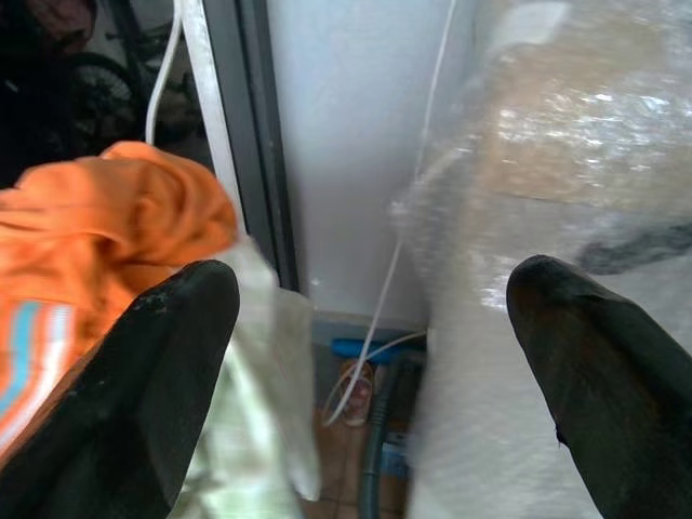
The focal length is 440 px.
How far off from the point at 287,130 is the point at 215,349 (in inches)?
30.83

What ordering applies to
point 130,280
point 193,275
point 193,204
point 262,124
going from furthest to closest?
point 262,124 → point 193,204 → point 130,280 → point 193,275

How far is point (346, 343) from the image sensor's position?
3.338 feet

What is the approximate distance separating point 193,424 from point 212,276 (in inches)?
1.11

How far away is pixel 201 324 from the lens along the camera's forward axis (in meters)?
0.08

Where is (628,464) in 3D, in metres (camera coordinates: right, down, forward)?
(0.041, 0.030, 0.064)

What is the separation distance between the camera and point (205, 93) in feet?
2.44

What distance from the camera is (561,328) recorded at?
80 mm

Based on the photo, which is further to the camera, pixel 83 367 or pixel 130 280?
pixel 130 280

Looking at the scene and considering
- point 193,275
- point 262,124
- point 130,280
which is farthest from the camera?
point 262,124

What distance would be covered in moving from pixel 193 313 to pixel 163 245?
169 millimetres

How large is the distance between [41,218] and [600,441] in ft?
0.76

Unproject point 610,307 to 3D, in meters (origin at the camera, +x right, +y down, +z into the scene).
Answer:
(0.042, 0.007, 0.070)

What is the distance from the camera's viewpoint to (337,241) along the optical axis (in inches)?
35.87

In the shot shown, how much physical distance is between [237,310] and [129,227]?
13.1 cm

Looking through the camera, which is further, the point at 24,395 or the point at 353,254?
the point at 353,254

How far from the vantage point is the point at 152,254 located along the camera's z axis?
219mm

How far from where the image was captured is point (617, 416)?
0.07 meters

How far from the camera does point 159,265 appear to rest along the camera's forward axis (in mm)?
222

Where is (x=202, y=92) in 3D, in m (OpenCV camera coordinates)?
(-0.252, -0.292, 0.745)

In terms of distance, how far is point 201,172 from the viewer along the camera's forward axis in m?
0.27

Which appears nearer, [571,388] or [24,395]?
[571,388]

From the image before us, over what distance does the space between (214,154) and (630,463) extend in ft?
2.72
